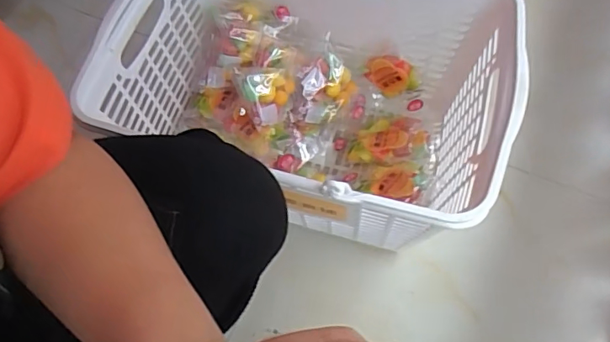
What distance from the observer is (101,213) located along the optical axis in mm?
269

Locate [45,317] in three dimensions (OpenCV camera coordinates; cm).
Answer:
(-14.0, 7.9, 26.8)

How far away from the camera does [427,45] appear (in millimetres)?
640

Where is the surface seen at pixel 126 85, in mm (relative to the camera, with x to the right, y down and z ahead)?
(-209, -101, 575)

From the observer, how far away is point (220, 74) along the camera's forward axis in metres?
0.679

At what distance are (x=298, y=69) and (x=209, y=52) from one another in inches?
6.30

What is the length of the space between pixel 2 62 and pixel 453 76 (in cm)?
54.8

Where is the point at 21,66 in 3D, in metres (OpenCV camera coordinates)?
(-0.148, -0.055, 0.255)

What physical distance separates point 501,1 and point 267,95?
0.970ft

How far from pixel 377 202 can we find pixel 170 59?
36.6cm

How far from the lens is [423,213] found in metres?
0.435

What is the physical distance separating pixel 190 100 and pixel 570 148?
620mm

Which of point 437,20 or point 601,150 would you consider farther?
point 601,150

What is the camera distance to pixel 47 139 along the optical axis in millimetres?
263

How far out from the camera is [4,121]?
0.248 m

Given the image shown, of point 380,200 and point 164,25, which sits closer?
point 380,200

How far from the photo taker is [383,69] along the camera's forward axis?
2.190 feet

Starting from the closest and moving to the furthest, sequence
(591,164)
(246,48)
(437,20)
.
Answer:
(437,20)
(246,48)
(591,164)

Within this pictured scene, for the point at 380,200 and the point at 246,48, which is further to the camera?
the point at 246,48

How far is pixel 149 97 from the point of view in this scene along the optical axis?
62.4 cm

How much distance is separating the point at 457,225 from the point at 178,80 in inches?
16.89

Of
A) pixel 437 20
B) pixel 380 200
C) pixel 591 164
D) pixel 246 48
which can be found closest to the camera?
pixel 380 200

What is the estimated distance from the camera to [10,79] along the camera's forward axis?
0.250 metres
